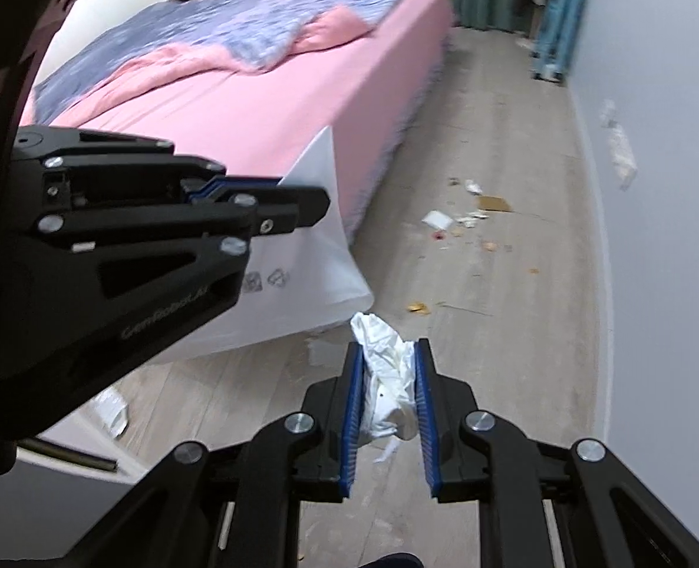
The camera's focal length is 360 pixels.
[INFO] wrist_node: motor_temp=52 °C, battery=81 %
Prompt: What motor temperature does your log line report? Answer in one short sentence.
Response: The log reports a motor temperature of 52 °C.

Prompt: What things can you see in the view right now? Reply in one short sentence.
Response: I can see a bed, gripper jaws holding something white and crumpled, a white bag, litter on the floor, and a wall.

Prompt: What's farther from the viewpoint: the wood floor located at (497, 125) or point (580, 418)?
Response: The wood floor located at (497, 125)

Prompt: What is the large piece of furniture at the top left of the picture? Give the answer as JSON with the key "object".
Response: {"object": "bed"}

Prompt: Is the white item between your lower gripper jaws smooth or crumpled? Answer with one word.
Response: Crumpled

